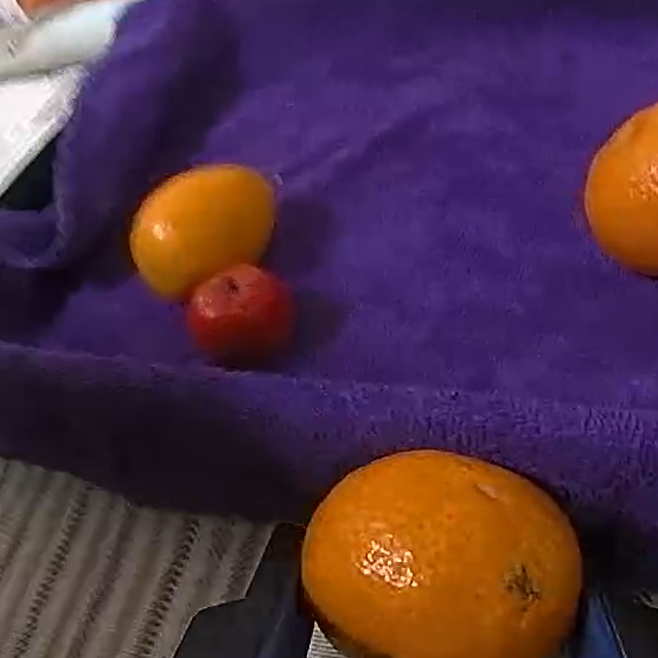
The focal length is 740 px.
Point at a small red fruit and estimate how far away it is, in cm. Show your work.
Position in the image: (240, 314)
Endpoints: (197, 346), (289, 287)
Size in pixels = sqrt((289 - 197)^2 + (346 - 287)^2) = 109 px
Physical size ≈ 2.5 cm
Distance = focal length * physical size / size in pixels = 740 * 2.5 / 109 = 17.0 cm
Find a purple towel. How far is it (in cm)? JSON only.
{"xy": [486, 113], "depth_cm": 22.0}
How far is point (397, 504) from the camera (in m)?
0.100
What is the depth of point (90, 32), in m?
0.315
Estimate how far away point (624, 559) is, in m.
0.119
